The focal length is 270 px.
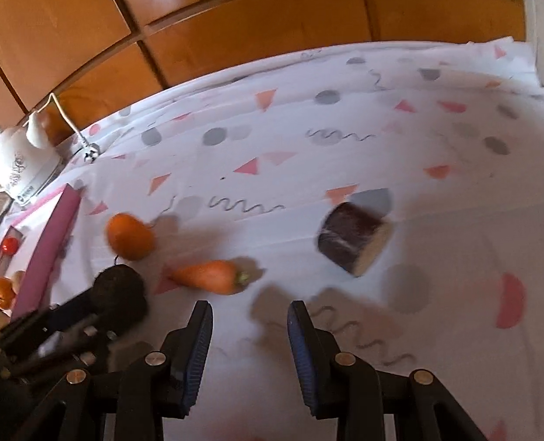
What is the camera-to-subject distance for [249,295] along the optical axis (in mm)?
158

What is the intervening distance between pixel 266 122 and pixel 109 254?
8.57 inches

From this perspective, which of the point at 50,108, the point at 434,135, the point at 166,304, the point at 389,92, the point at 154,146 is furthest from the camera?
the point at 50,108

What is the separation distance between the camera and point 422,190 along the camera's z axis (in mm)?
178

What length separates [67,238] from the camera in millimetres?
247

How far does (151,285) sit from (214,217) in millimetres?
74

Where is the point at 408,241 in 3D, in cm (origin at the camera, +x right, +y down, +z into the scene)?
(8.7, 1.2, 15.5)

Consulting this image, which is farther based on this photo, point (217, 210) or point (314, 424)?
point (217, 210)

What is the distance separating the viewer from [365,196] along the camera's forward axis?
0.188m

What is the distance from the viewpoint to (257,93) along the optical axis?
0.962ft

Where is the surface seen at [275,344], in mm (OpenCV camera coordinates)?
(3, 66, 133)

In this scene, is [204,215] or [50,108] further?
[50,108]

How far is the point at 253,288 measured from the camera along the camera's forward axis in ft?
0.529

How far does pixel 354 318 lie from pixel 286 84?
26.5 centimetres

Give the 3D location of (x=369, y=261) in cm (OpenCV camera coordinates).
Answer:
(5.5, 2.2, 14.2)

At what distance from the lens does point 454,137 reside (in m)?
0.209

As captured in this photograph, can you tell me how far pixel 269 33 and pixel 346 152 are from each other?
29.2cm

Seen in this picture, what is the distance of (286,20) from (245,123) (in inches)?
8.80

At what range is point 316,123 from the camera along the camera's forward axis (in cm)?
27.0

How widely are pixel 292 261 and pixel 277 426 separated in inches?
3.87

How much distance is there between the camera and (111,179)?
0.308 m

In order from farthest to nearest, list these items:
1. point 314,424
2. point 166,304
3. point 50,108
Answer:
point 50,108 > point 166,304 > point 314,424

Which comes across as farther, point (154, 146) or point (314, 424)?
point (154, 146)
